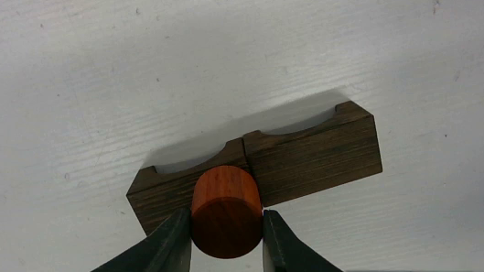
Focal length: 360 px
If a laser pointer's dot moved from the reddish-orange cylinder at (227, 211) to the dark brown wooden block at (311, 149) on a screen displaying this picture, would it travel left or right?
Right.
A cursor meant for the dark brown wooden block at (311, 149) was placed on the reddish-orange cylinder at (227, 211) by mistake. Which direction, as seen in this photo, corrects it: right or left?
Right.
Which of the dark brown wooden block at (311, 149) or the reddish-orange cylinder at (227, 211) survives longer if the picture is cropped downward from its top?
The reddish-orange cylinder.
